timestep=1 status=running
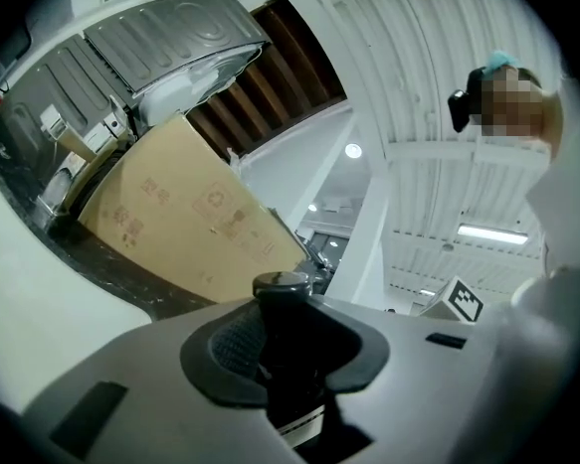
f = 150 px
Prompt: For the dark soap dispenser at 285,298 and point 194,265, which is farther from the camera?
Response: point 194,265

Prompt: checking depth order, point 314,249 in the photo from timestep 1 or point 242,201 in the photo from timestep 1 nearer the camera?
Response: point 242,201 in the photo from timestep 1

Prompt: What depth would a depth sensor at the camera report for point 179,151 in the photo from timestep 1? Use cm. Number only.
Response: 20.9

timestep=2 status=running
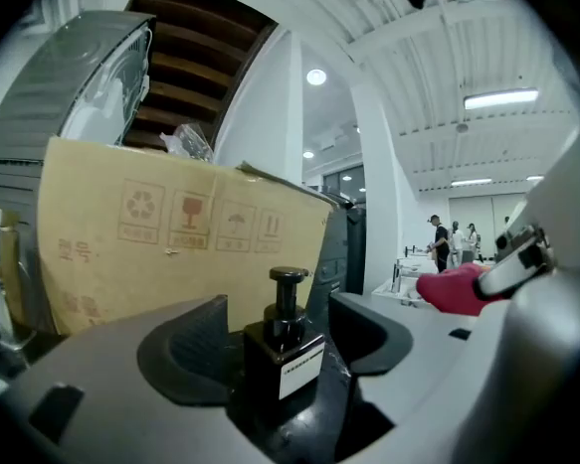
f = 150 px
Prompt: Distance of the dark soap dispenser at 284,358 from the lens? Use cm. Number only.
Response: 9.1

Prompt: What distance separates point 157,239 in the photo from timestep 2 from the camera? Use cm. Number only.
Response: 14.0

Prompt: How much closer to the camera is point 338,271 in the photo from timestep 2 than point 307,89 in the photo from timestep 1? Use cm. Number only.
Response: 26.1

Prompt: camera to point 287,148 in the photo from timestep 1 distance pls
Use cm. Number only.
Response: 145.2

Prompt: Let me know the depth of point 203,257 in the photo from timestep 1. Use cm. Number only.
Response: 28.6

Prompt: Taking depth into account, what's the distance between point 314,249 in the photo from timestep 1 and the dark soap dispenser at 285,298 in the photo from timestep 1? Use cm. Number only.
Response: 102.9

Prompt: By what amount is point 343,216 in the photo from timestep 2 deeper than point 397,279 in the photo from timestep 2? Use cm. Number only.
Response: 38.1

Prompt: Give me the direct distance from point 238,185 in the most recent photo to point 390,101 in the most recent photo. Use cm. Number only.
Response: 265.3

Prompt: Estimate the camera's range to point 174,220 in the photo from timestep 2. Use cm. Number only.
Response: 15.0

